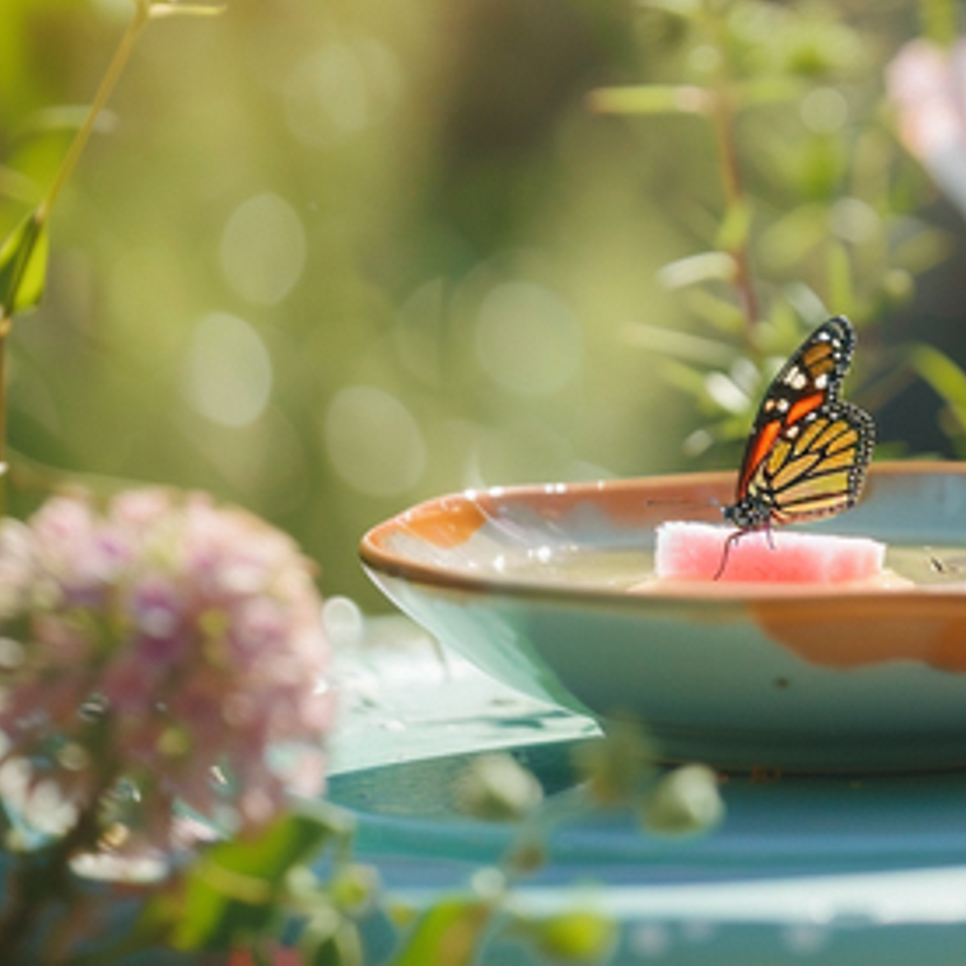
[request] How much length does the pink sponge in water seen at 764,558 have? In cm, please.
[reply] 6.0
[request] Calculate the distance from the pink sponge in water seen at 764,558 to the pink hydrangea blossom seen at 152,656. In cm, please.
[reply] 23.1
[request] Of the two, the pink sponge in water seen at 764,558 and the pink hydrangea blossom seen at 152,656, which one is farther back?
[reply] pink sponge in water
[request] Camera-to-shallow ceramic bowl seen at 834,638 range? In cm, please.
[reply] 68.6
